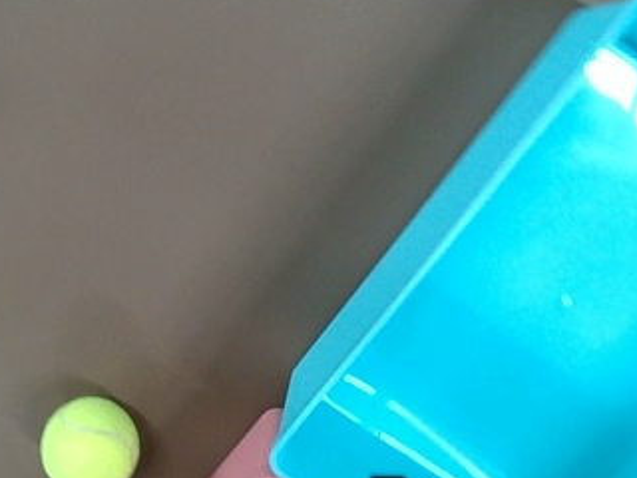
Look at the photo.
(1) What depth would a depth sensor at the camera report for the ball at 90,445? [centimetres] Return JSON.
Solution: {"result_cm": 49.2}
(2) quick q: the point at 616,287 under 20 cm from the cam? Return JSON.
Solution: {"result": false}
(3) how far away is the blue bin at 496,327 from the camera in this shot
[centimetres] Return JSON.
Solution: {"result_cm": 52.2}
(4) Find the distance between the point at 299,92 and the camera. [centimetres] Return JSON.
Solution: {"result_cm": 46.8}
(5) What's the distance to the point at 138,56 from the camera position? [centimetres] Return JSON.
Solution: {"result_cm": 45.6}
